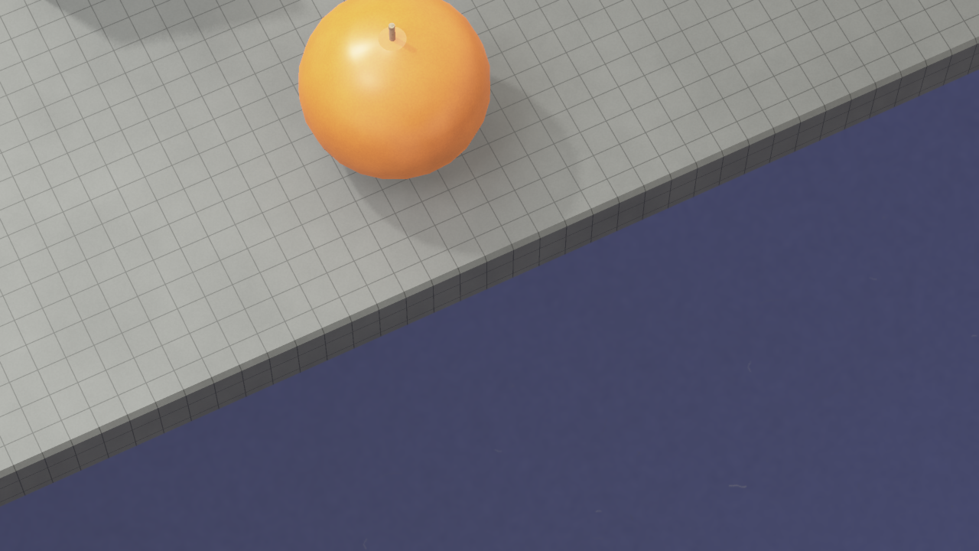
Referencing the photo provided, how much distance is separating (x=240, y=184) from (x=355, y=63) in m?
0.087

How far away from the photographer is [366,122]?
1158 millimetres

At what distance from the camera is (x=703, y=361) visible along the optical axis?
79.43 inches

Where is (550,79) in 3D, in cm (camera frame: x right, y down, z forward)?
(2.5, -8.2, 123.3)

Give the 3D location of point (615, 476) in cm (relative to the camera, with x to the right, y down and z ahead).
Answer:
(8.5, 13.5, 198.1)

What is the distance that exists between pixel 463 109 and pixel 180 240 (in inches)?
5.15

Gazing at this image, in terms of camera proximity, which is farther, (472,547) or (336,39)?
(472,547)

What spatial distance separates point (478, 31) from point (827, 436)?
0.814 metres

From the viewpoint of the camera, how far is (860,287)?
2.042m

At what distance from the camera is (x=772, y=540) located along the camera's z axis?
77.21 inches

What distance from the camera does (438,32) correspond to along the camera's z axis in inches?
45.83

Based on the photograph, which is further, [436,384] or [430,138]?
[436,384]

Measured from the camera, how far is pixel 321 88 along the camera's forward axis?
1.165 m

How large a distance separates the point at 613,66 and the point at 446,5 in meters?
0.092

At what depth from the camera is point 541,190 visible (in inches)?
47.66

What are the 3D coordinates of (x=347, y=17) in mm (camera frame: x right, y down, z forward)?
(-56, -102, 1169)

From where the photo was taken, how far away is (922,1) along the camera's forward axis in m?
1.251

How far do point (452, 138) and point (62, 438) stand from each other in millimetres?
195

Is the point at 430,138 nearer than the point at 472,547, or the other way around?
the point at 430,138

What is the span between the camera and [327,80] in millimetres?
1163

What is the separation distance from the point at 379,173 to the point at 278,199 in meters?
0.053
